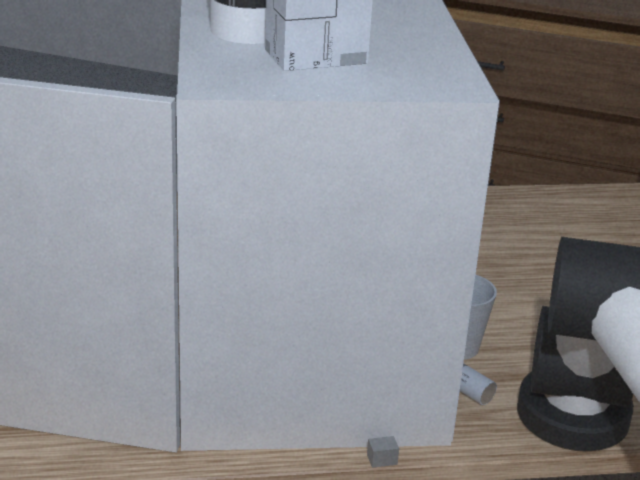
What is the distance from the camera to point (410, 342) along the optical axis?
1.294m

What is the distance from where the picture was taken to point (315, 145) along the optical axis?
3.809 ft

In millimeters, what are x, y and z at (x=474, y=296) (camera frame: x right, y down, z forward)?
(208, 76, 1546)

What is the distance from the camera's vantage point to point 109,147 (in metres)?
1.153

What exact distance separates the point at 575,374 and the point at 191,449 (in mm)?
456

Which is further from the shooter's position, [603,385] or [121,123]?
[603,385]

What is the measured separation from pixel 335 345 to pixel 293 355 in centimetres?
4.8

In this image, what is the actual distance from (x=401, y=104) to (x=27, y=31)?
3.462 m

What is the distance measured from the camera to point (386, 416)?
4.408 ft

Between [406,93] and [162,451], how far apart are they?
509 mm

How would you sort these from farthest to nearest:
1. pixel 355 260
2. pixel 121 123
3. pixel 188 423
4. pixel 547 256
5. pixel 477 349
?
pixel 547 256 → pixel 477 349 → pixel 188 423 → pixel 355 260 → pixel 121 123

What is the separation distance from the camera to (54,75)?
416.9cm

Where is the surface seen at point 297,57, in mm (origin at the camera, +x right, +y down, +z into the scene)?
(-23, -190, 1200)

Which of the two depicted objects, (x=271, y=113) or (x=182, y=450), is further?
(x=182, y=450)

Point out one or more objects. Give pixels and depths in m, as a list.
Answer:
- block (382,451): 1.323 m

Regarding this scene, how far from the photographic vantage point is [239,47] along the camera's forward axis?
125.7 cm

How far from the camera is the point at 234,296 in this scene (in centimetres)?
124.2

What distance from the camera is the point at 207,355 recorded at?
127.8 cm
